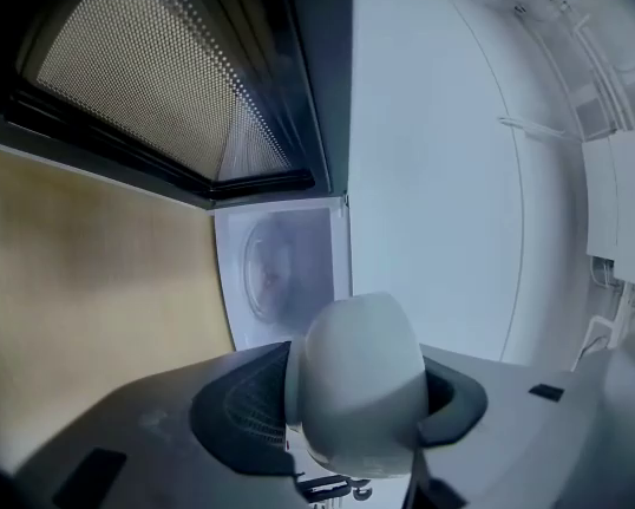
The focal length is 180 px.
Find the distance between pixel [289, 187] and the camera. Answer: ~211 mm
What is the depth value of pixel [248, 259]? Answer: ~309 mm
Checking: how far is pixel [194, 187] from my camera right now? Answer: ~183 mm
